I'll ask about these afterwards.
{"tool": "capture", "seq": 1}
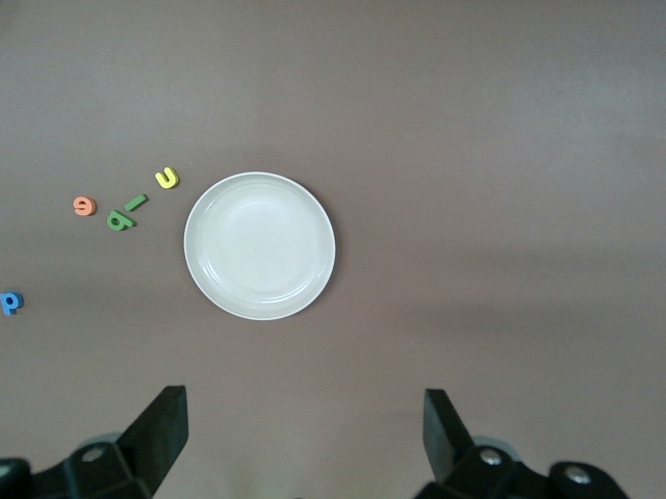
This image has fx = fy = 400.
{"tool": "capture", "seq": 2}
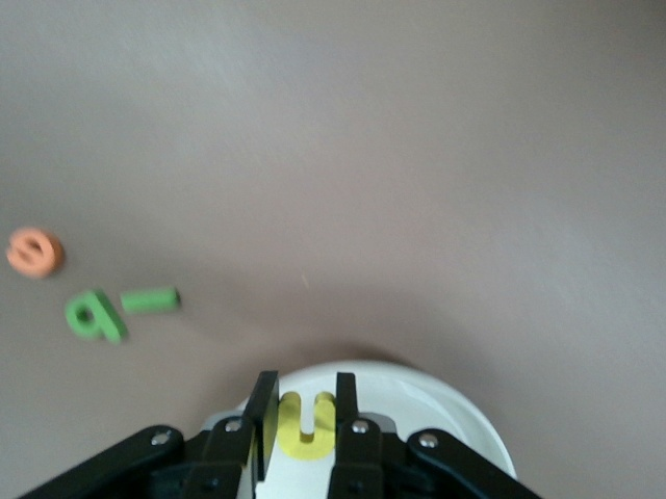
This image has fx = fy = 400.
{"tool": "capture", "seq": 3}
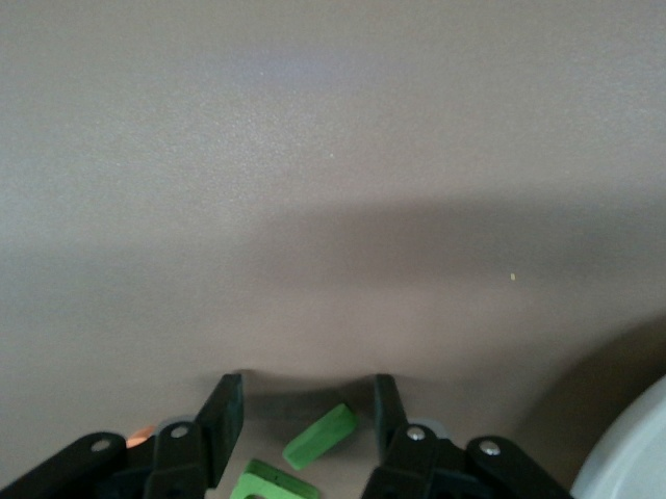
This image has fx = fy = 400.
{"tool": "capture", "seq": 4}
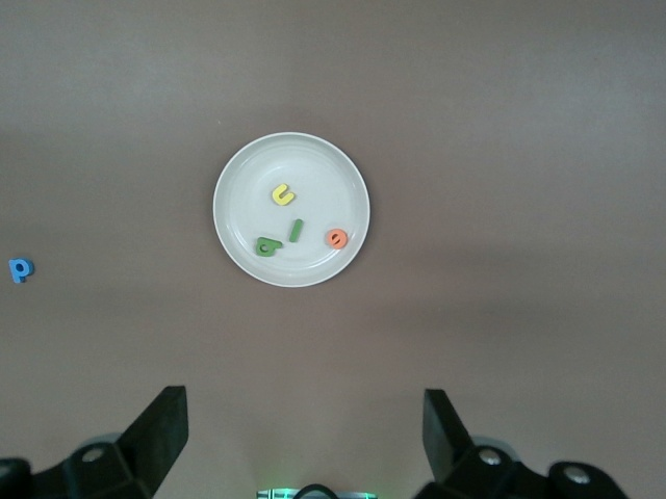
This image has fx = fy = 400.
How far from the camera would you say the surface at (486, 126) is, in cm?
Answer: From the viewpoint of this photo, the surface at (486, 126) is 51.4 cm away.
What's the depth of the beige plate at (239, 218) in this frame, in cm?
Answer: From the look of it, the beige plate at (239, 218) is 52.8 cm from the camera.
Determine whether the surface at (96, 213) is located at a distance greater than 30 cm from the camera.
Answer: Yep.
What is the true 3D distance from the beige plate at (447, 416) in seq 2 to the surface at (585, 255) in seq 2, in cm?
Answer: The beige plate at (447, 416) in seq 2 and the surface at (585, 255) in seq 2 are 13.2 cm apart.
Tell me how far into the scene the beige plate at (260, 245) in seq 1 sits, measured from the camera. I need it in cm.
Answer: Measured from the camera, the beige plate at (260, 245) in seq 1 is 54.6 cm away.
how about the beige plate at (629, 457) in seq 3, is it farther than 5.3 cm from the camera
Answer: Yep.
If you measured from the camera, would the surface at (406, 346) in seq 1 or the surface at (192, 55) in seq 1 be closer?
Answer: From the camera's viewpoint, the closer of the surface at (406, 346) in seq 1 and the surface at (192, 55) in seq 1 is the surface at (192, 55) in seq 1.
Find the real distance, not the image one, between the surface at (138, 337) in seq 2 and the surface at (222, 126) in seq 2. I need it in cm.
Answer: The vector from the surface at (138, 337) in seq 2 to the surface at (222, 126) in seq 2 has a length of 13.9 cm.
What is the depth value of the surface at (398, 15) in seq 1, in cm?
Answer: Along the camera's viewing axis, the surface at (398, 15) in seq 1 is 48.1 cm out.
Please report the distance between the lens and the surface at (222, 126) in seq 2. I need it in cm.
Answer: Along the camera's viewing axis, the surface at (222, 126) in seq 2 is 23.2 cm out.
